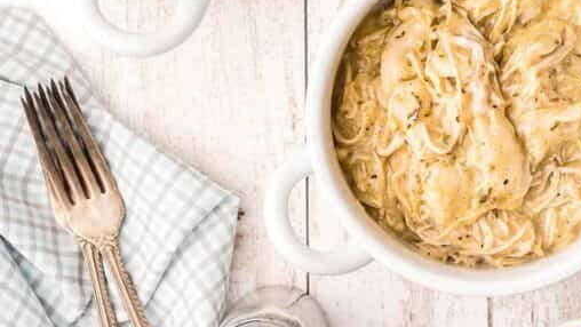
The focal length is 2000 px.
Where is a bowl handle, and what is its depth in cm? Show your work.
Position in the image: (288, 234)
Opposite edges: (273, 177), (333, 273)
Size in the image = sqrt((333 - 273)**2 + (273 - 177)**2) = 113 px
Actual size ~ 4.3 cm
Depth = focal length * actual size / size in the image = 2000 * 4.3 / 113 = 76.1 cm
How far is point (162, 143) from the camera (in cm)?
81.6
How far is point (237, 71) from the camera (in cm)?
81.1
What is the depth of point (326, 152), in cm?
75.2
